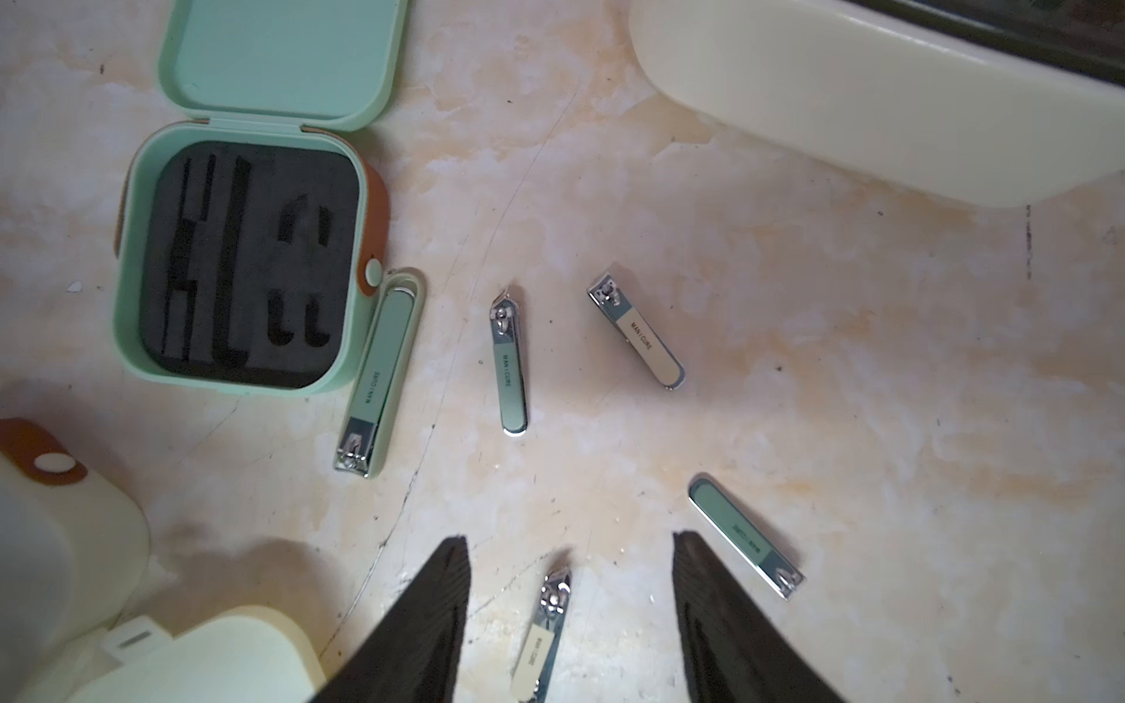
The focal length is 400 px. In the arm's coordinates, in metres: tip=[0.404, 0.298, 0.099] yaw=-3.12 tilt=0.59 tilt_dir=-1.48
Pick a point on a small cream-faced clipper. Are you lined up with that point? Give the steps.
Small cream-faced clipper: pixel (607, 296)
Spot straight below the gripper: (572, 492)
Gap right in the image ≈ 0.016 m
Gap up in the image ≈ 0.084 m
Image right, in the arm's axes = (cos(yaw), sin(yaw)) = (cos(-3.12), sin(-3.12)) = (-1.000, -0.022)
Image up, in the arm's axes = (-sin(yaw), cos(yaw)) = (0.022, -1.000)
Move = gap right × image right + gap up × image up = 0.016 × (-1.000, -0.022) + 0.084 × (0.022, -1.000) = (-0.014, -0.084) m
Goal = tip + move = (0.404, 0.298) + (-0.014, -0.084) = (0.390, 0.214) m
Length of the move = √((-0.014)² + (-0.084)²) = 0.085 m
Lined up (within 0.02 m)? 0.085 ≥ 0.02, so no
